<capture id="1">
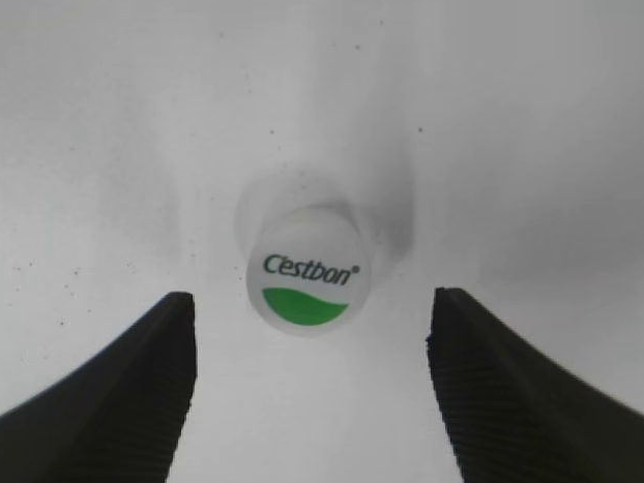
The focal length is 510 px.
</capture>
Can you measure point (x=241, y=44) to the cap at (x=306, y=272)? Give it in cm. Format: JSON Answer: {"result_cm": 5.2}
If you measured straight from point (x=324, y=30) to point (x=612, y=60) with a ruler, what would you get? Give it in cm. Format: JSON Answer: {"result_cm": 6.3}
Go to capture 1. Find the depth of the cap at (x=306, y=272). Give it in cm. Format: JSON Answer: {"result_cm": 11.5}
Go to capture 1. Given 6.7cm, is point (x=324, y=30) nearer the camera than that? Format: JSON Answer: {"result": false}
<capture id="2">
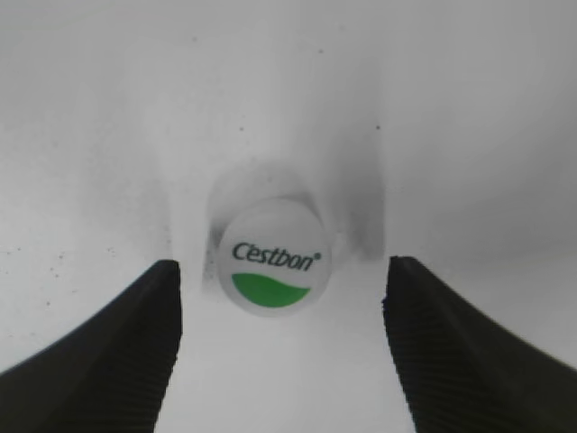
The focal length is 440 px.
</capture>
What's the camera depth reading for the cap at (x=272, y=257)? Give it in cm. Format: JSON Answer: {"result_cm": 10.9}
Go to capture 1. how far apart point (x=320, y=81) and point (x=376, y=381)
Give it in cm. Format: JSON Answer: {"result_cm": 7.8}
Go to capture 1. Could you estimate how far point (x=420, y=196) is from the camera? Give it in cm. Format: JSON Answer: {"result_cm": 12.0}
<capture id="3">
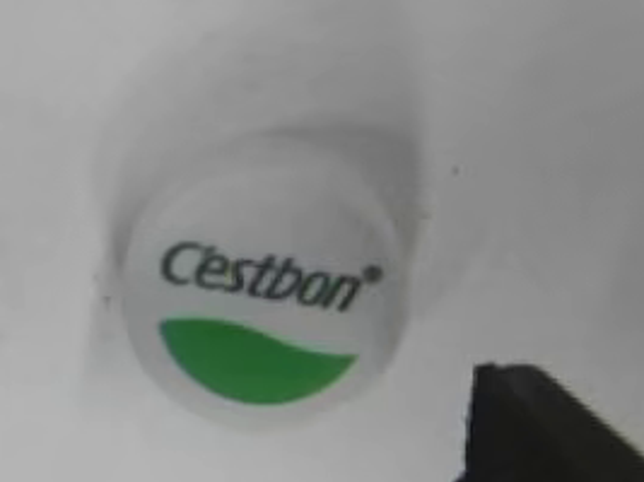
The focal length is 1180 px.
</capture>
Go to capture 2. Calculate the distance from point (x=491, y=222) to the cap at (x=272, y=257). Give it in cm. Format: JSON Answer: {"result_cm": 5.8}
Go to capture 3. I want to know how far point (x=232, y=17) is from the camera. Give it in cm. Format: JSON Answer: {"result_cm": 11.9}
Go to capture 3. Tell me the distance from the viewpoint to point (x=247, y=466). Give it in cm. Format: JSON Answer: {"result_cm": 13.5}
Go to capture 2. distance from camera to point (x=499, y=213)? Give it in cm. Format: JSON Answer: {"result_cm": 11.6}
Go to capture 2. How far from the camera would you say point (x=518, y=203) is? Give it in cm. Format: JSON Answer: {"result_cm": 11.5}
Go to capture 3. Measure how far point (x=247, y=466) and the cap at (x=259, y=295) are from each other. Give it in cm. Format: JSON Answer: {"result_cm": 2.8}
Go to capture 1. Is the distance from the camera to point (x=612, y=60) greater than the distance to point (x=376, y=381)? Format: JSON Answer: {"result": false}
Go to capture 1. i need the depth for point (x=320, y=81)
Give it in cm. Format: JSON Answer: {"result_cm": 11.2}
